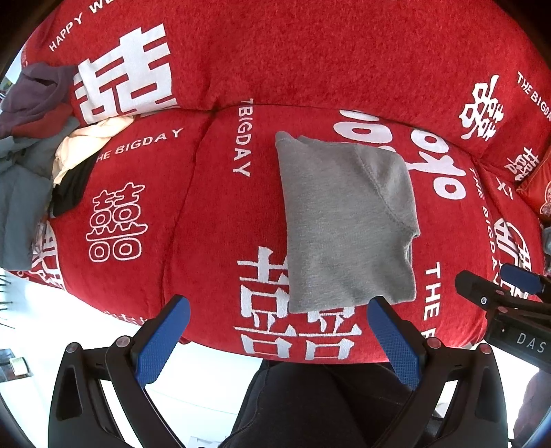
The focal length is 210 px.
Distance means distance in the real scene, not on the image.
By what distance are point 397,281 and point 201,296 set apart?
1.050 ft

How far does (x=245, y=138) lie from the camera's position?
40.9 cm

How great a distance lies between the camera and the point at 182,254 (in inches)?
14.14

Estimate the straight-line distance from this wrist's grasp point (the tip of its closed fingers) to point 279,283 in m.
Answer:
0.205

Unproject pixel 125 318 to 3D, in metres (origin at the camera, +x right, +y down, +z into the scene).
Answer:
(-0.350, 0.192, 0.377)

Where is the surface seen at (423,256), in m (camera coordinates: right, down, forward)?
(0.276, 0.040, 0.329)

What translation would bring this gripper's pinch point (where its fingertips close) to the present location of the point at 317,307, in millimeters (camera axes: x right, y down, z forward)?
(58, 66, 150)

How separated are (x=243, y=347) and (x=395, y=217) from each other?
34.1cm

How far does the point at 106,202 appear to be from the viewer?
1.223 feet

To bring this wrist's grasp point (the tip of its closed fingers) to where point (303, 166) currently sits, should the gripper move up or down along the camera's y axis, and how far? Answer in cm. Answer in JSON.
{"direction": "up", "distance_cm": 14.2}

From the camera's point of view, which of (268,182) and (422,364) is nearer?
(422,364)

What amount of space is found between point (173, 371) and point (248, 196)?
0.925 meters

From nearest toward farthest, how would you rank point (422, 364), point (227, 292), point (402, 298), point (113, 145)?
1. point (422, 364)
2. point (402, 298)
3. point (227, 292)
4. point (113, 145)

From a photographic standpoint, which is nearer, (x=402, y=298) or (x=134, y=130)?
(x=402, y=298)

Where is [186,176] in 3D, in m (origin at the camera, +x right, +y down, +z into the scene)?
(-0.188, -0.124, 0.408)

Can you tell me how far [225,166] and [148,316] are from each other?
1.134 ft

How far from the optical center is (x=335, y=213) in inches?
11.73

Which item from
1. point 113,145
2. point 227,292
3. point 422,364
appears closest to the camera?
point 422,364

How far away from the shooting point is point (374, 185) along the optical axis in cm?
30.9

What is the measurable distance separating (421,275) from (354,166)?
233 millimetres

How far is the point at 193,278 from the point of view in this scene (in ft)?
1.139

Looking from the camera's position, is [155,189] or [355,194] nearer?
[355,194]

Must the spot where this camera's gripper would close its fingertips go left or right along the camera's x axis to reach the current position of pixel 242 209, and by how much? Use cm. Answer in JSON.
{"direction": "left", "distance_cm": 5.7}

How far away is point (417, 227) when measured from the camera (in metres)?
0.287

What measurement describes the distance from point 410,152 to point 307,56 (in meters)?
0.307

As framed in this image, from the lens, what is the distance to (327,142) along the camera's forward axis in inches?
14.32

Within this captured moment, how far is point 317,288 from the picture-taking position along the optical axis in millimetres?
282
